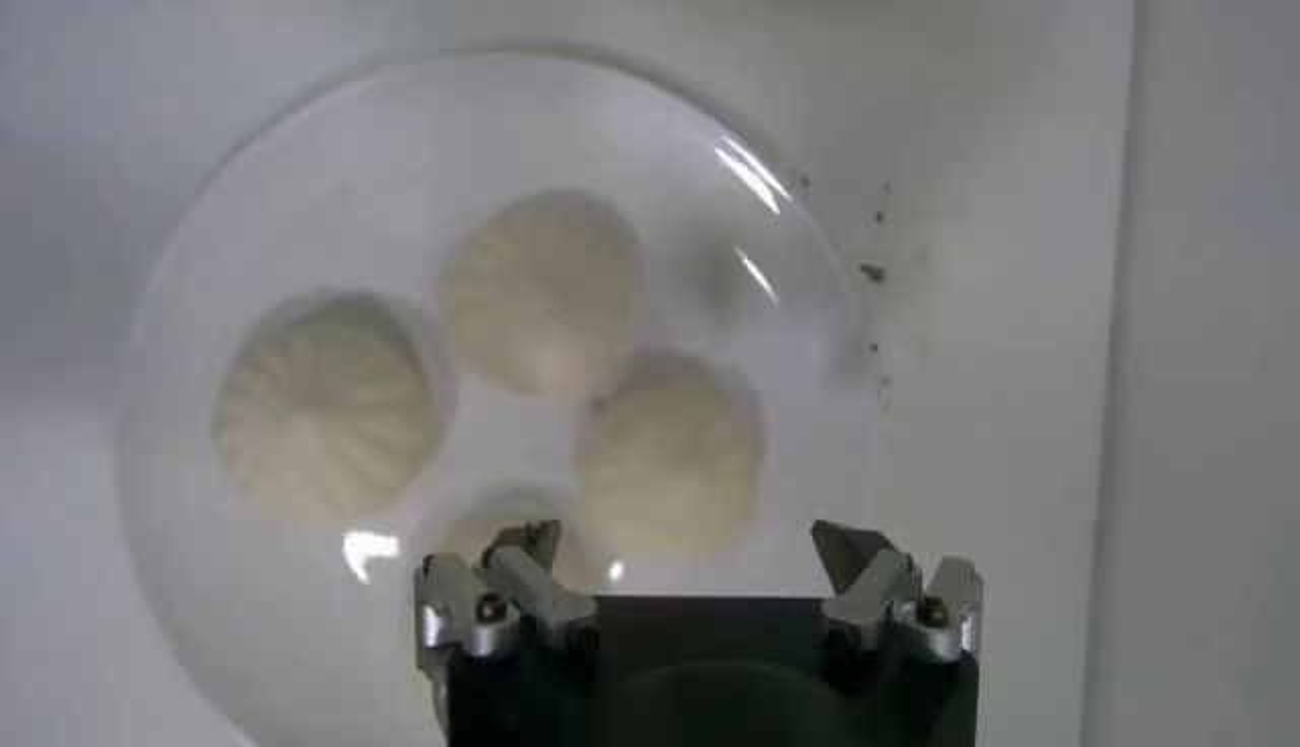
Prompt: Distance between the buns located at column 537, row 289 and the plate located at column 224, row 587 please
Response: 17.8 cm.

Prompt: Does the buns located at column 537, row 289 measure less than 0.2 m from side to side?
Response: Yes.

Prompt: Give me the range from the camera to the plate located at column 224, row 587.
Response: 26.9 cm.

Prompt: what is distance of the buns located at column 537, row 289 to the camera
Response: 30.1 cm.

